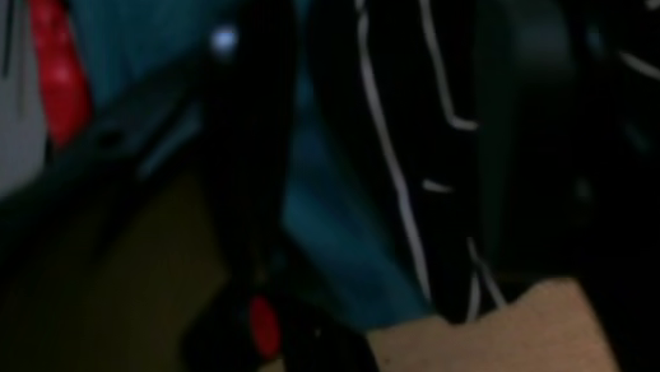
> In this picture, how far from the camera is the spot at pixel (47, 89)? Reply in plain English.
The spot at pixel (47, 89) sits about 284 mm away.
> How far off is the spot at pixel (319, 103) from whoever took this picture? Reply in plain English.
The camera is 268 mm from the spot at pixel (319, 103).
> What's farther from the viewpoint: the spot at pixel (581, 350) or the spot at pixel (270, 349)? Reply in plain English.
The spot at pixel (581, 350) is more distant.
> What's the z-distance of the spot at pixel (1, 215) from the camera? Reply in plain English.
I'd say 75 mm.
> The spot at pixel (416, 371) vs the spot at pixel (435, 307): is the first one farther from the camera? Reply YES or NO.
YES
> Between the spot at pixel (581, 350) and the spot at pixel (319, 103), what's the distance? Reply in plain English.
Estimated: 827 mm.
